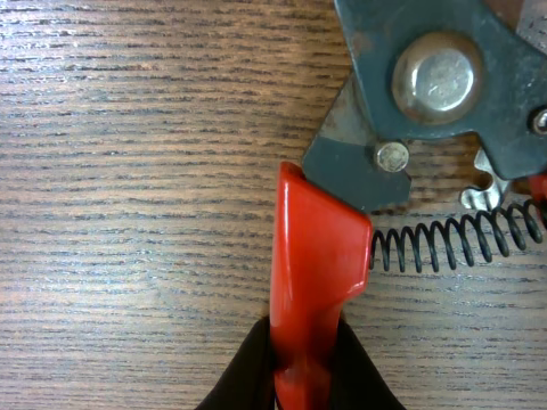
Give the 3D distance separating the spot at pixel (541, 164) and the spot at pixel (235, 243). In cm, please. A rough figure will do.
6 cm
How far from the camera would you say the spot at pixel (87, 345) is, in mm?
105 mm
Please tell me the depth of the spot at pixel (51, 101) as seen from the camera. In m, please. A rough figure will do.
0.08 m
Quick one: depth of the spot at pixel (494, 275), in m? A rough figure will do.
0.08 m
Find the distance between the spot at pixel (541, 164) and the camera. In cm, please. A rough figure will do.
6 cm
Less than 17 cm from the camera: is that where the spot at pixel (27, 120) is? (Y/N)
Y
